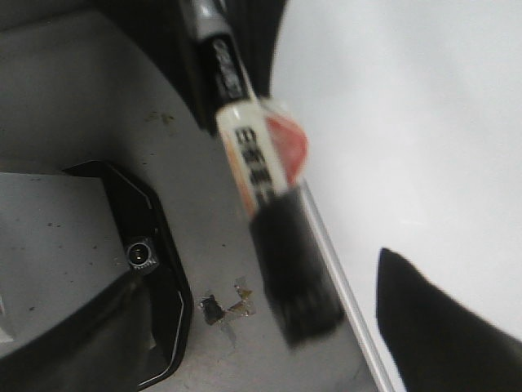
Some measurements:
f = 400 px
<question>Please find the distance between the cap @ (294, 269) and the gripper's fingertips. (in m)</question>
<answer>~0.018 m.</answer>
